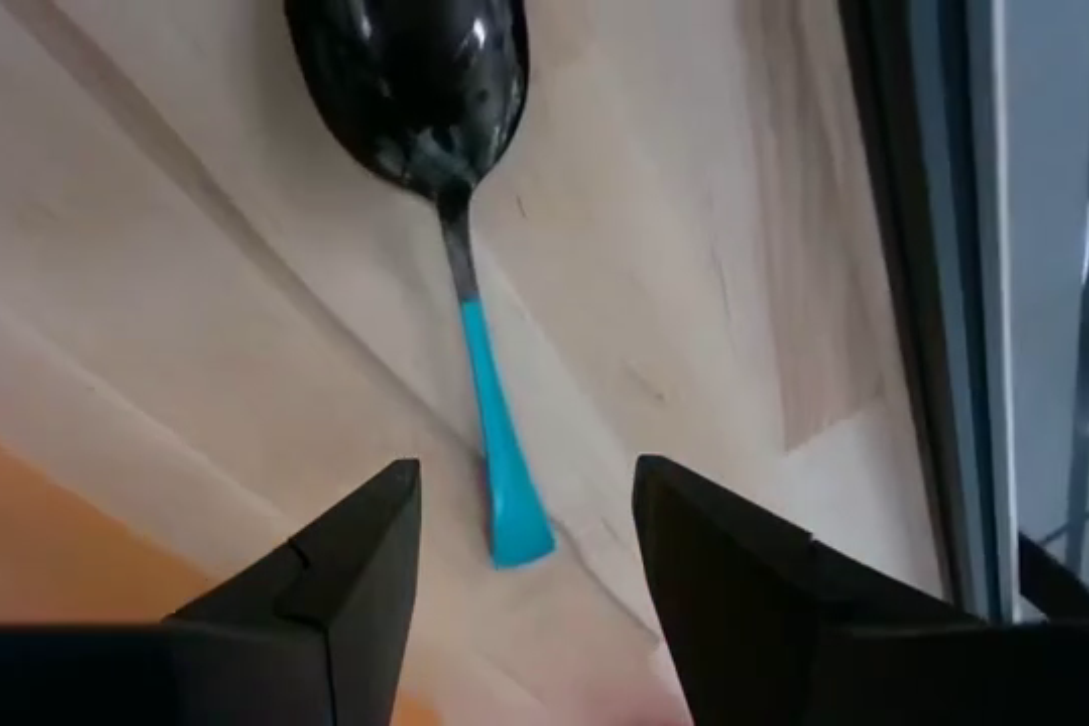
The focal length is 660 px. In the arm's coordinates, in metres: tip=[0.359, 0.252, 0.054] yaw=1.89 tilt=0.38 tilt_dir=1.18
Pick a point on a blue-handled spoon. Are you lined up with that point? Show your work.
Blue-handled spoon: pixel (462, 224)
Going straight down, the gripper lands at: (433, 300)
Offset right in the image ≈ 0.005 m
Offset up in the image ≈ 0.022 m
Image right, in the arm's axes = (cos(yaw), sin(yaw)) = (cos(1.89), sin(1.89)) = (-0.314, 0.949)
Image up, in the arm's axes = (-sin(yaw), cos(yaw)) = (-0.949, -0.314)
Move = offset right * image right + offset up * image up = 0.005 * (-0.314, 0.949) + 0.022 * (-0.949, -0.314) = (-0.022, -0.002) m
Goal = tip + move = (0.359, 0.252) + (-0.022, -0.002) = (0.337, 0.250) m
Length of the move = sqrt((-0.022)^2 + (-0.002)^2) = 0.022 m
Lined up (within 0.02 m)? 0.022 >= 0.02, so no
